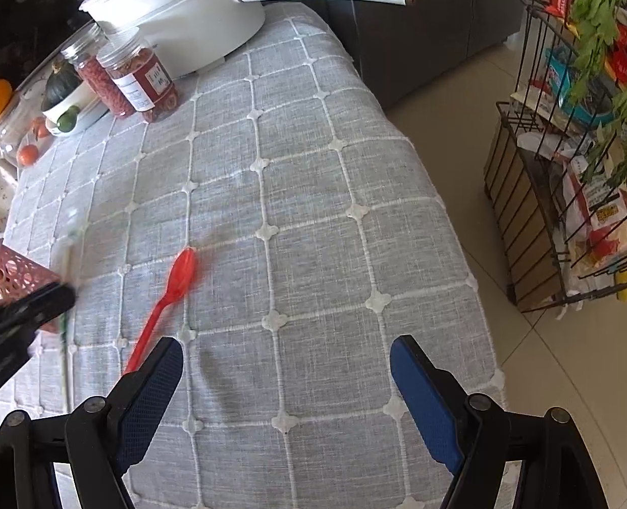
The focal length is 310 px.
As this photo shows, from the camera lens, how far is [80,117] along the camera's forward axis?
1.073 ft

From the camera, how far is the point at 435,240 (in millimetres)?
210

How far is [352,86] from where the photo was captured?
0.280m

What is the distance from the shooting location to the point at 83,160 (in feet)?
1.096

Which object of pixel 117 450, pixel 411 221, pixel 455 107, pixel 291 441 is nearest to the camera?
pixel 117 450

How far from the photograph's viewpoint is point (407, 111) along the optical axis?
2.094 ft

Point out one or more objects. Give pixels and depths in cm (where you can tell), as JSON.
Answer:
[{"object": "spoon", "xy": [180, 276], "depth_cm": 22.7}, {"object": "basket", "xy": [8, 281]}, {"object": "white pot", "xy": [185, 19], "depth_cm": 26.0}]

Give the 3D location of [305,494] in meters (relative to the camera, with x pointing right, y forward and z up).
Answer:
(-0.001, 0.155, -0.152)

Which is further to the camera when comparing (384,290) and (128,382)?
(384,290)

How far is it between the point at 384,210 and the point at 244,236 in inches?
4.30

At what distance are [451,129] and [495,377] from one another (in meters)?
0.598

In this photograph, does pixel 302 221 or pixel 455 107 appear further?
pixel 455 107

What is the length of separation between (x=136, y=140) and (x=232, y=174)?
16.9 cm

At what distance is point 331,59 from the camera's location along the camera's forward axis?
0.302m

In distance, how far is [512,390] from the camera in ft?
1.351

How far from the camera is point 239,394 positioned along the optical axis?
192mm

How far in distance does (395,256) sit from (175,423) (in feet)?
0.659

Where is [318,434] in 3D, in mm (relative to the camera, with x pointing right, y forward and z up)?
(5, 172, -113)
